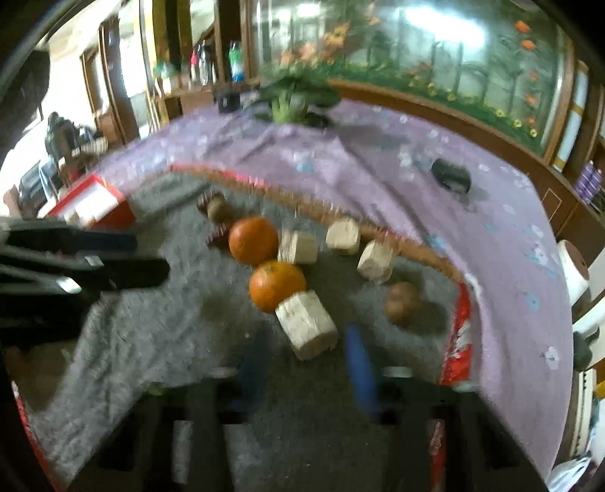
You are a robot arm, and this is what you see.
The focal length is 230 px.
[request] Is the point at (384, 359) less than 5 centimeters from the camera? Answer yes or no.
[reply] no
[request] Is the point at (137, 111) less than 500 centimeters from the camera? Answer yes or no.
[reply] yes
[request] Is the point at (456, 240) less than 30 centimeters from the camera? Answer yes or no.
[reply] yes
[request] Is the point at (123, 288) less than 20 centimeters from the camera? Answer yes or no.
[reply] yes
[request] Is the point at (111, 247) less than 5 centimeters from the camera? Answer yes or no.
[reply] no
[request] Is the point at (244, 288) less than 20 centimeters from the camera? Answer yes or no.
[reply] yes
